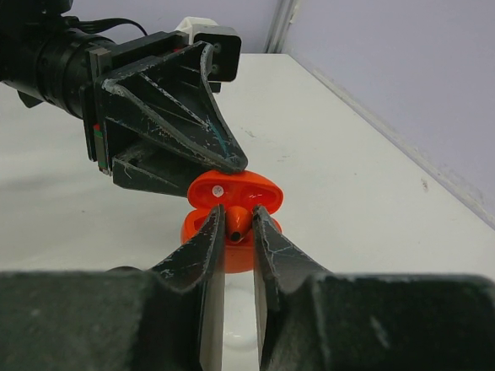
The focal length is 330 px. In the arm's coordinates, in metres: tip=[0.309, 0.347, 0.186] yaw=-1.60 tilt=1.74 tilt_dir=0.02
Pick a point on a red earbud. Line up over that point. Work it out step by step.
Red earbud: pixel (237, 223)
Spot straight below the gripper: (183, 356)
Gap right in the image ≈ -0.001 m
Gap up in the image ≈ -0.007 m, after correcting for the viewing angle (in raw pixels, the point is above the landing spot)
Image right, in the arm's axes = (cos(yaw), sin(yaw)) = (cos(-1.60), sin(-1.60)) = (-0.029, -1.000)
Image up, in the arm's axes = (-sin(yaw), cos(yaw)) = (1.000, -0.029)
Move = gap right × image right + gap up × image up = -0.001 × (-0.029, -1.000) + (-0.007) × (1.000, -0.029) = (-0.007, 0.001) m
New position = tip + move = (0.309, 0.347) + (-0.007, 0.001) = (0.302, 0.348) m
Distance to move = √((-0.007)² + 0.001²) = 0.007 m
Lined up before moving (within 0.02 m)? 0.007 < 0.02, so yes
